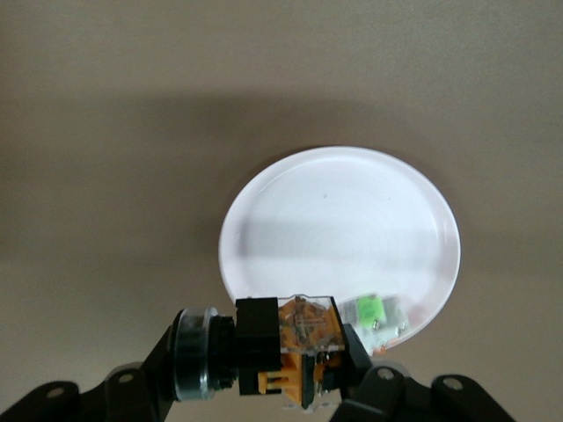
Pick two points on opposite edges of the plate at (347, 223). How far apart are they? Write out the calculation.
Actual size ~ 17.7 cm
Opposite edges: (232, 205), (458, 270)
Apparent size = sqrt((458 - 232)**2 + (270 - 205)**2) = 235 px
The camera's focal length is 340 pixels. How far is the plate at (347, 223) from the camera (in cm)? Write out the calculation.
Depth = focal length * actual size / apparent size = 340 * 17.7 / 235 = 25.6 cm
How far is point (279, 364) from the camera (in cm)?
12.1
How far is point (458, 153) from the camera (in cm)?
24.0
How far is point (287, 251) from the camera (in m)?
0.283
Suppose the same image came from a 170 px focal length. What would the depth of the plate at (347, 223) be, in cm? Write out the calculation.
Depth = focal length * actual size / apparent size = 170 * 17.7 / 235 = 12.8 cm
